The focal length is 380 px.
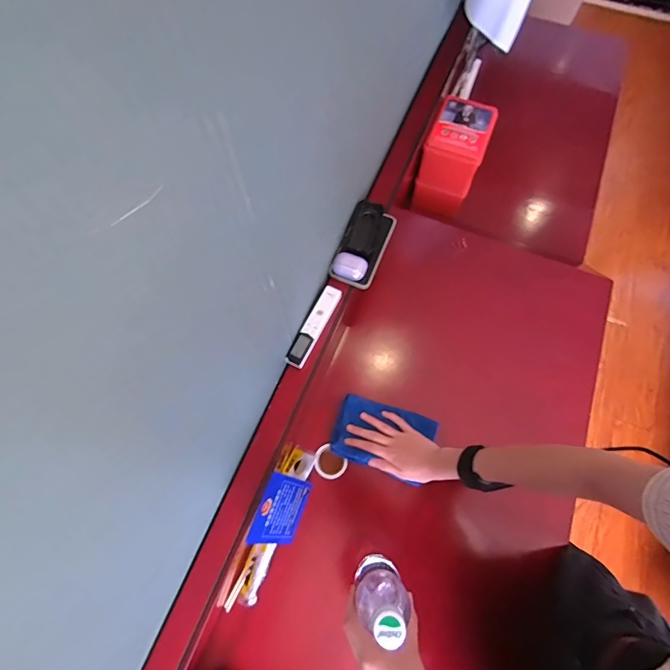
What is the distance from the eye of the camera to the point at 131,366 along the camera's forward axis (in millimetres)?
618

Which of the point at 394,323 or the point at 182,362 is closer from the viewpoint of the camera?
the point at 182,362

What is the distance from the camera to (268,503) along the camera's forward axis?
21.70 inches

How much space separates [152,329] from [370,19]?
102.9 centimetres

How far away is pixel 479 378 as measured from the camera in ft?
2.808

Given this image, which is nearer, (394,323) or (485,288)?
(485,288)

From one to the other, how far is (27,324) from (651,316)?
6.550 ft

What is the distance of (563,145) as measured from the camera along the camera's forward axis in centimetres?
128.3

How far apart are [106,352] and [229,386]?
0.205 meters

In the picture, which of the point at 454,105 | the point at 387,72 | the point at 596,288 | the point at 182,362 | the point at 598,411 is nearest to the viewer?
the point at 182,362

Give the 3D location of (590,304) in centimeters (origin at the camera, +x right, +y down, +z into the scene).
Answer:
(51.5, -6.2, 76.7)

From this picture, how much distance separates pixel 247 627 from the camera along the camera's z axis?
66.6cm

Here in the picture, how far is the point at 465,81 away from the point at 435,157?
0.352 m

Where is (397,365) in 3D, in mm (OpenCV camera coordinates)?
(155, 75, 941)

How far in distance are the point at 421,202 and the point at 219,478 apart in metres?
0.830

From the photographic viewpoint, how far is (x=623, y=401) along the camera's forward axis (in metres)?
1.446

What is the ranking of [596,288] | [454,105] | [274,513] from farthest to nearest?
[454,105] → [596,288] → [274,513]

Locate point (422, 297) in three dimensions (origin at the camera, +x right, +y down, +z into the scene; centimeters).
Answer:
(20.6, -8.9, 90.1)

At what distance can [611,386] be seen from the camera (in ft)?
4.826

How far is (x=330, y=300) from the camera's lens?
66.3cm

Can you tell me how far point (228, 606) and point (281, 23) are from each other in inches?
58.62

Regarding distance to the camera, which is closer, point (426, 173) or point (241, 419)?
point (241, 419)

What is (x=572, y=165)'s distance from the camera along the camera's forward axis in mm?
1274
